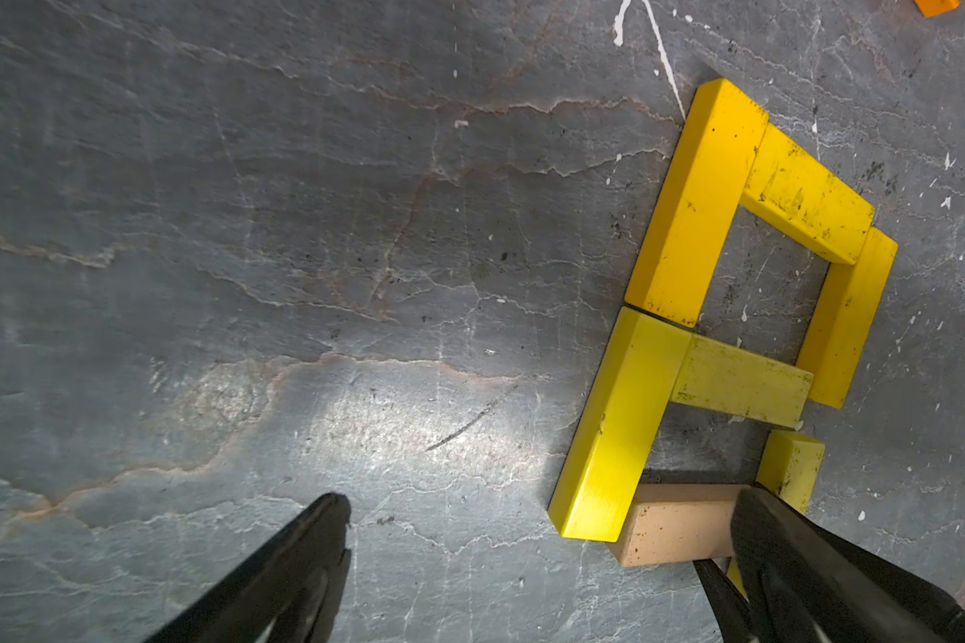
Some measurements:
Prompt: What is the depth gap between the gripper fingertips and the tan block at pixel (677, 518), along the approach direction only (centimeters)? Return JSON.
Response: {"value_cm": 6.3}

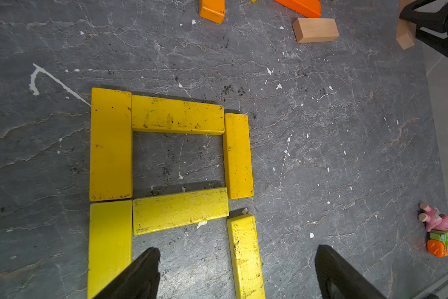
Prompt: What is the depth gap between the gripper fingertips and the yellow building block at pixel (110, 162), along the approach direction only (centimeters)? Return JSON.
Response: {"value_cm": 7.5}

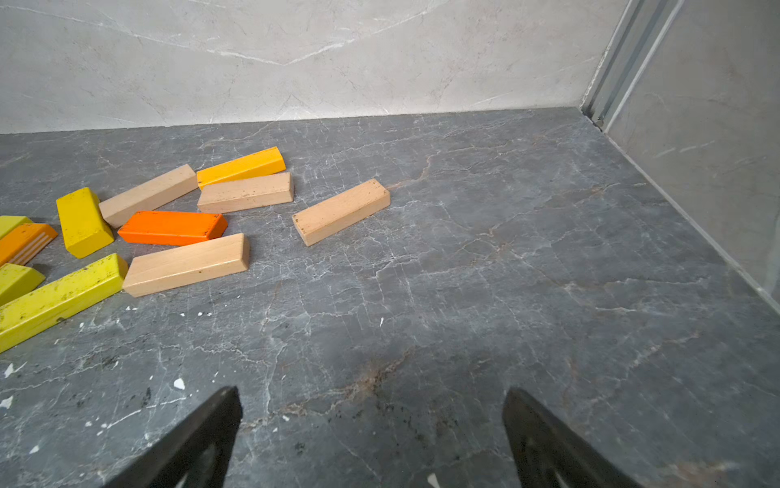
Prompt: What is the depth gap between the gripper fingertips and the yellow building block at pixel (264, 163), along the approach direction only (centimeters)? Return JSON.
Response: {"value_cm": 24.3}

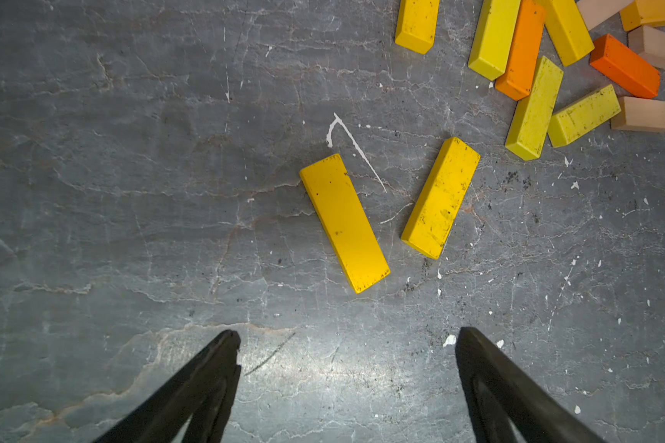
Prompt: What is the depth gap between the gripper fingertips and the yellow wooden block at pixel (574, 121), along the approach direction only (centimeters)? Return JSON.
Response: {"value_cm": 19.2}

